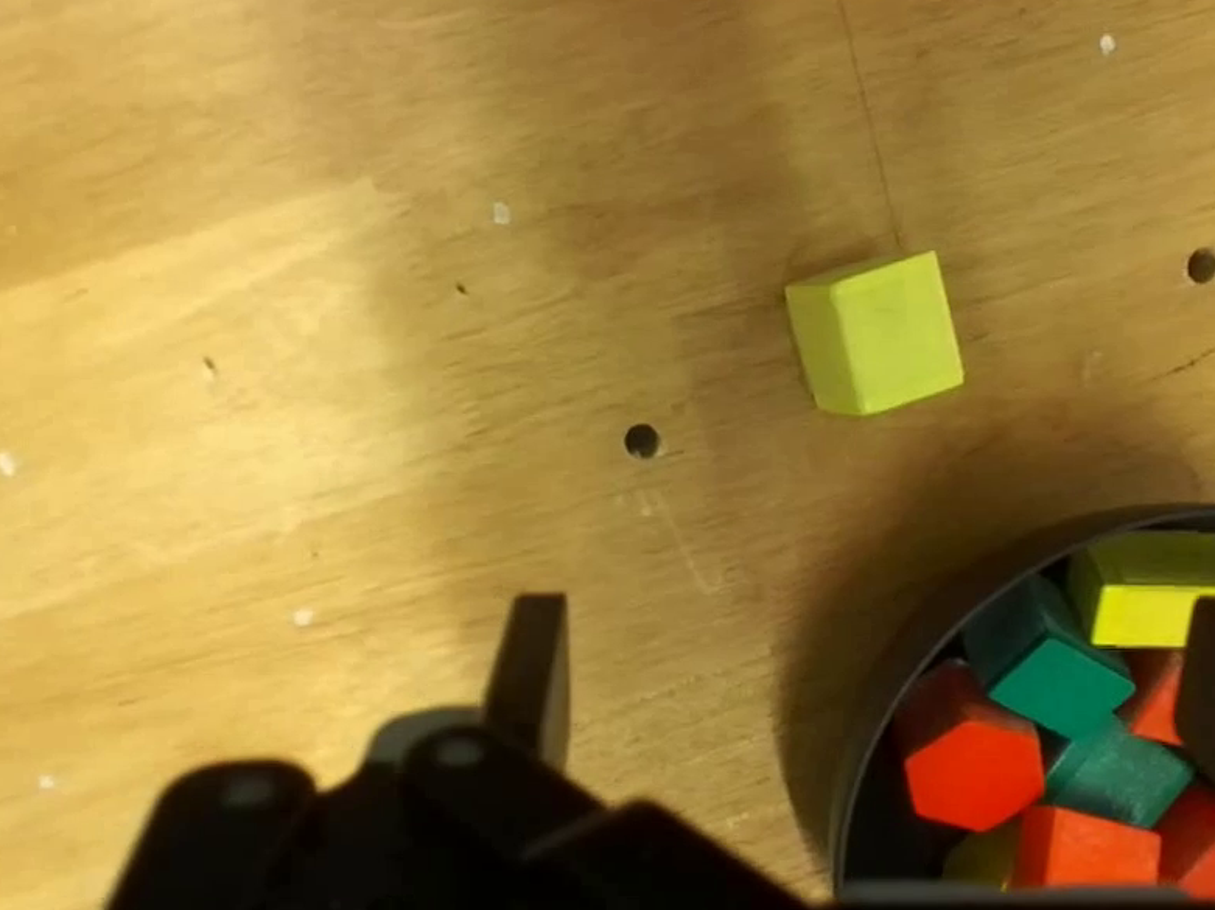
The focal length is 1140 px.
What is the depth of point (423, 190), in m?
0.284
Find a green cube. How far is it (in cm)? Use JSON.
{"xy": [1066, 688], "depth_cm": 29.1}
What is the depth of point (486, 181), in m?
0.285
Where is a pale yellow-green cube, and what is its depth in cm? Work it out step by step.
Location: (885, 336)
Opposite edges: (798, 356), (951, 320)
Apparent span = √((951 - 798)² + (356 - 320)²) = 157 px
Physical span ≈ 4.0 cm
Distance = focal length × physical span / apparent span = 1140 × 4.0 / 157 = 29.0 cm
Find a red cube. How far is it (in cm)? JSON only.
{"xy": [976, 775], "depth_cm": 29.5}
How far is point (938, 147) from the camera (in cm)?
29.4
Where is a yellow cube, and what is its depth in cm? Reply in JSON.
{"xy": [1153, 598], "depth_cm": 28.1}
